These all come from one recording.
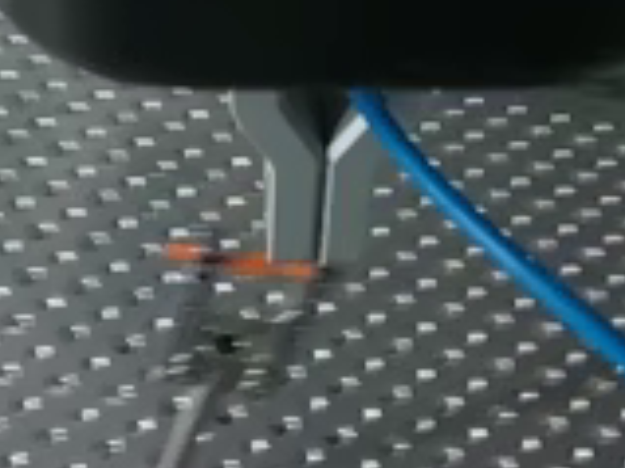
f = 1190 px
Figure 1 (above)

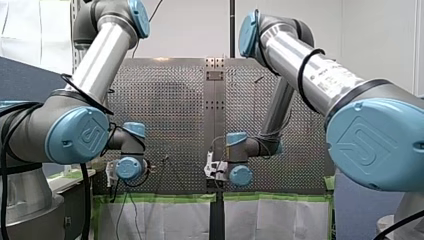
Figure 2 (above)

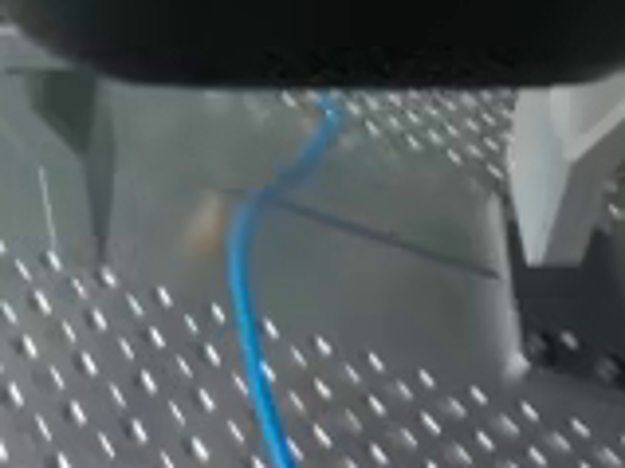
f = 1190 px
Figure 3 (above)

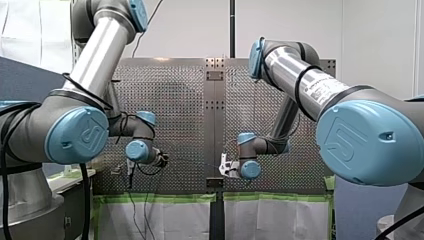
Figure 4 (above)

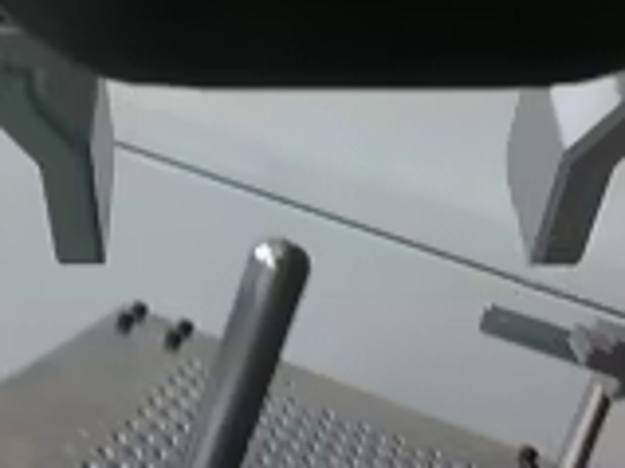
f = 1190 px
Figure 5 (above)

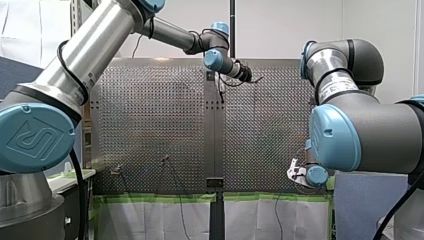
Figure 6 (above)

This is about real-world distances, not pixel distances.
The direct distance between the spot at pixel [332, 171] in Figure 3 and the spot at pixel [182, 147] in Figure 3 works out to 6.6cm.
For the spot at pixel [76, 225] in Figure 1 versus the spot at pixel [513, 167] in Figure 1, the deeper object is the spot at pixel [513, 167] in Figure 1.
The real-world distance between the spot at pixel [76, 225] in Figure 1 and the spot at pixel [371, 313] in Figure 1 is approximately 11.7cm.
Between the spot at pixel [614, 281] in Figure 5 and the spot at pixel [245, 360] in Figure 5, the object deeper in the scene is the spot at pixel [614, 281] in Figure 5.
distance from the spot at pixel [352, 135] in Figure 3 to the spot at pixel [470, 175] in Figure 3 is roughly 5.7cm
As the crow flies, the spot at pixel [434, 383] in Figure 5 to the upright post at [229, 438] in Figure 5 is 95.8cm.
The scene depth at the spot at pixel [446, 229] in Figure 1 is 48.8cm.
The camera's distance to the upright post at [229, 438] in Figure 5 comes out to 22.5cm.
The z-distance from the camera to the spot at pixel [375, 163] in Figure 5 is 138.8cm.
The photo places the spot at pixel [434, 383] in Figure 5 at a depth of 116.9cm.
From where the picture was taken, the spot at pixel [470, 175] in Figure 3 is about 53.9cm away.
